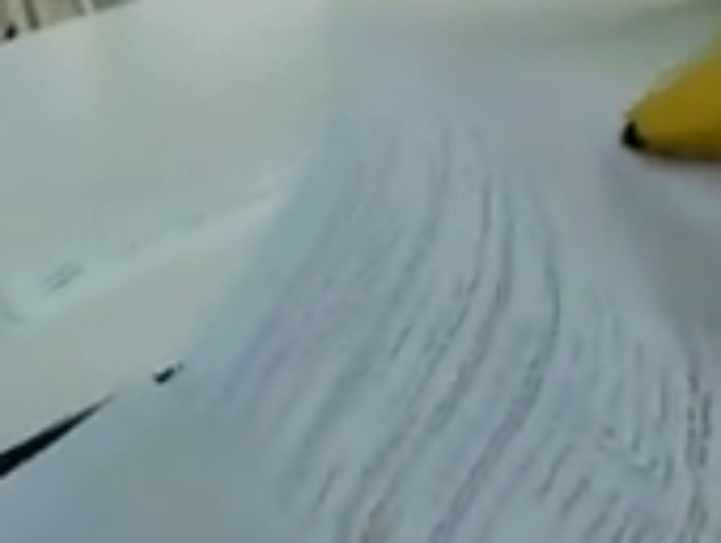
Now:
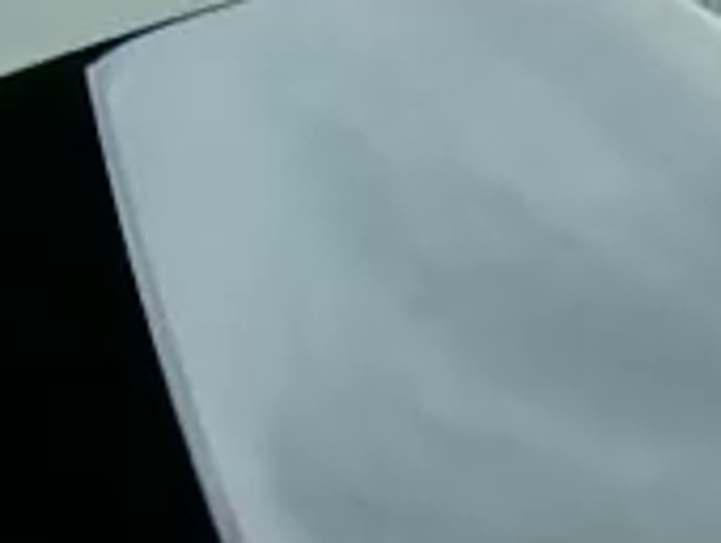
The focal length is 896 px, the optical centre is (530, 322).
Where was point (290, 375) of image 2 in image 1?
out of view
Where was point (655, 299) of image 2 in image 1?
out of view
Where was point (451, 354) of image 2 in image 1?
out of view
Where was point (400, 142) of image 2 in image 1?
out of view
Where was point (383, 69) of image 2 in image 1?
out of view
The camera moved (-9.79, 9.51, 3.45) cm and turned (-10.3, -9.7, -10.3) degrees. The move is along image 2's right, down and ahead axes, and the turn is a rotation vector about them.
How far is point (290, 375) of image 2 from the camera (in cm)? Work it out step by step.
In image 1: out of view, so can't triangulate
Depth ≈ 17.3 cm
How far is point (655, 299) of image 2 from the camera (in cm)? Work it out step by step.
In image 1: out of view, so can't triangulate
Depth ≈ 18.7 cm
